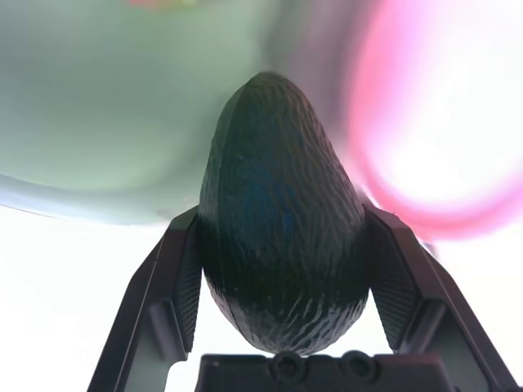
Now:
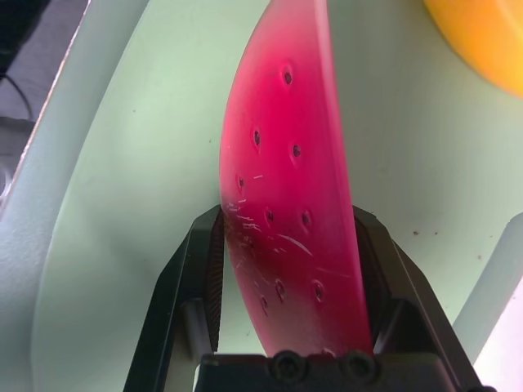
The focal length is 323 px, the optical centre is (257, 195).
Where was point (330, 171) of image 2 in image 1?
moved
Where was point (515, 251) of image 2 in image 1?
out of view
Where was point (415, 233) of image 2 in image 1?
out of view
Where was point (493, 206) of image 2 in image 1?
out of view
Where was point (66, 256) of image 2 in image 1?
out of view
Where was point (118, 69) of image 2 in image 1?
out of view
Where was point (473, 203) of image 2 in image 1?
out of view
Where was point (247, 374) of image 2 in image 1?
on the gripper
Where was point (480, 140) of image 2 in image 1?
out of view
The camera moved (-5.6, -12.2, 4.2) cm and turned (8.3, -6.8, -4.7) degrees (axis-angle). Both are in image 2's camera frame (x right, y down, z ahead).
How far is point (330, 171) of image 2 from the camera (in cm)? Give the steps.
In image 1: it moved, so can't triangulate
Estimated depth ≈ 6.6 cm
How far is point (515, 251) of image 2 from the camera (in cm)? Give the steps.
In image 1: out of view, so can't triangulate
Estimated depth ≈ 14.6 cm
